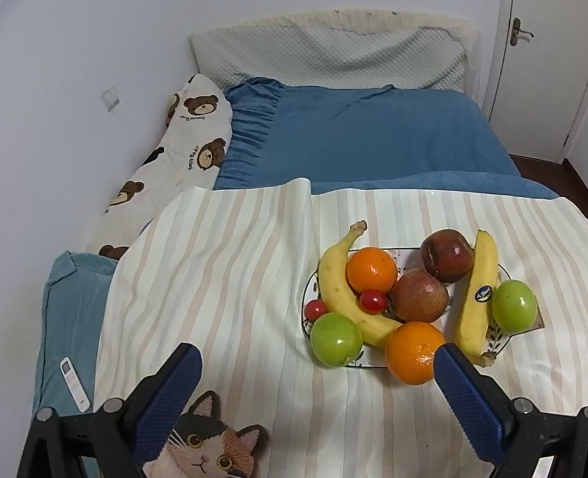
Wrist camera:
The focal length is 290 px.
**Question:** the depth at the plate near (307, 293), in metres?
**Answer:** Approx. 0.339 m

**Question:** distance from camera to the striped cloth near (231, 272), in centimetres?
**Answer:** Approx. 35.7 cm

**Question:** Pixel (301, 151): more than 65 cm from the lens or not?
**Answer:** Yes

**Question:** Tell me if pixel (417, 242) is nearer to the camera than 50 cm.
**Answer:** Yes

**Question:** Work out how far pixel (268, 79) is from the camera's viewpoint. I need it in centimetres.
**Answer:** Approx. 131.4 cm

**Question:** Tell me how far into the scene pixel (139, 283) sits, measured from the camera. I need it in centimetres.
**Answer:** Approx. 38.6 cm

